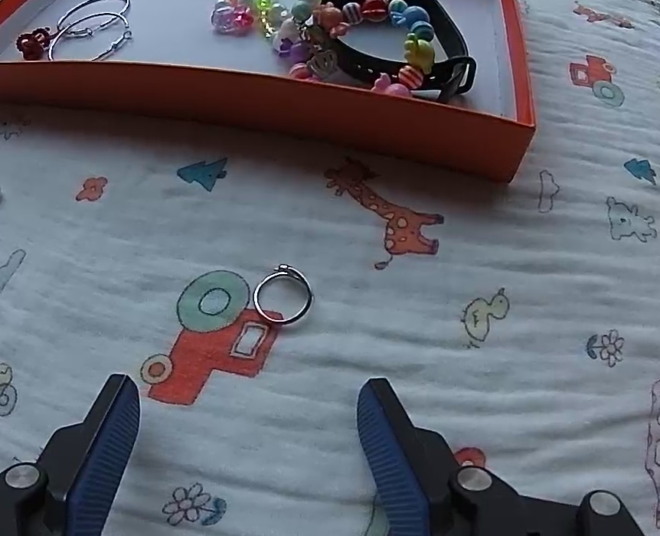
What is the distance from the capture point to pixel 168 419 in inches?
4.86

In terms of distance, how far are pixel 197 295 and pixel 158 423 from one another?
1.67 inches

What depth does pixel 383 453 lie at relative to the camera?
100 mm

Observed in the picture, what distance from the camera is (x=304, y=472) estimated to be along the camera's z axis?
0.388ft

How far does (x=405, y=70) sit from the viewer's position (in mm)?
168

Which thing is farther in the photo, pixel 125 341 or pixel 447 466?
pixel 125 341

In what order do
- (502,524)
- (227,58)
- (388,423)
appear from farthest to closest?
1. (227,58)
2. (388,423)
3. (502,524)

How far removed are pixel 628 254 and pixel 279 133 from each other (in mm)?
148

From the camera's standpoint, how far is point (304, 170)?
0.172 m

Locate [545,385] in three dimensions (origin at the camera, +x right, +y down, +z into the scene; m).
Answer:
(0.068, 0.036, 0.133)

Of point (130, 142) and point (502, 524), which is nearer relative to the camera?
point (502, 524)

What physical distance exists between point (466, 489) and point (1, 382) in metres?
0.140

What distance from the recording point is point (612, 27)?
0.248 meters

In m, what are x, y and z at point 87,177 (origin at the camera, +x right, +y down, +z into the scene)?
(-0.097, -0.037, 0.169)

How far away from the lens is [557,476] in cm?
11.8

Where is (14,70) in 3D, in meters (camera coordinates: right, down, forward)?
(-0.144, -0.094, 0.170)

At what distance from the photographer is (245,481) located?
0.381 ft

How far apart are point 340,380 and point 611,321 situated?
9.8 centimetres

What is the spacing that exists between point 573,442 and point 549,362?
0.088 ft

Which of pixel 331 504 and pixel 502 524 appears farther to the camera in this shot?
pixel 331 504

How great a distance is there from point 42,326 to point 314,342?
3.57 inches

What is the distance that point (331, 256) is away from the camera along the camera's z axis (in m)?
0.154

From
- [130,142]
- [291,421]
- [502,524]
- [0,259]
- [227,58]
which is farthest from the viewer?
[227,58]
